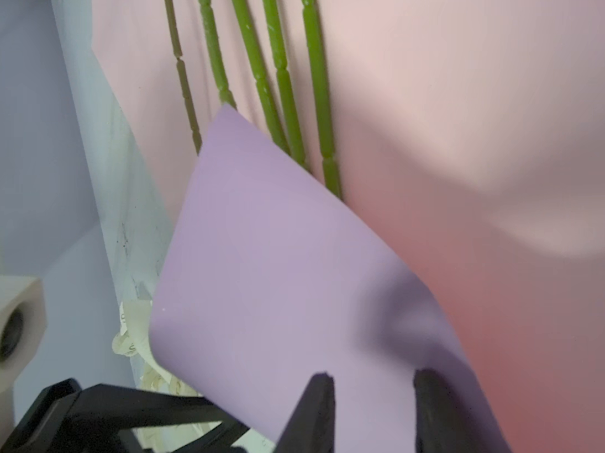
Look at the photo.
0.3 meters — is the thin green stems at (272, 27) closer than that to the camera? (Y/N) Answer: Y
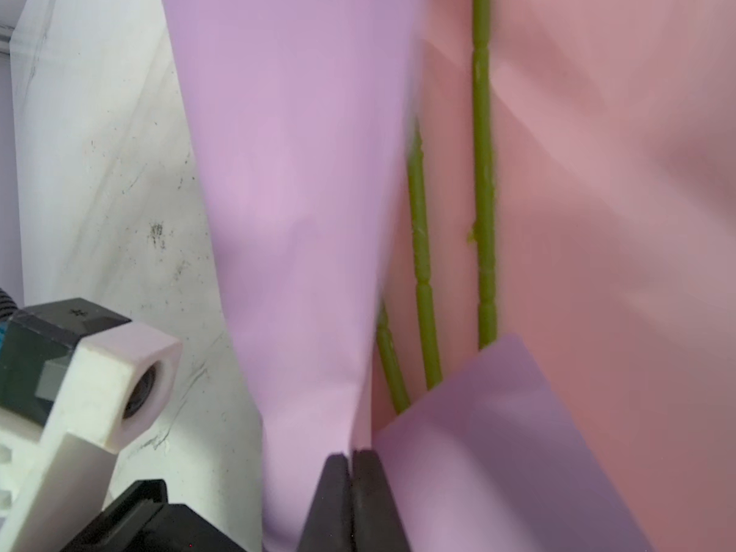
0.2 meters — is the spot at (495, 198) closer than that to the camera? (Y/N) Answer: Y
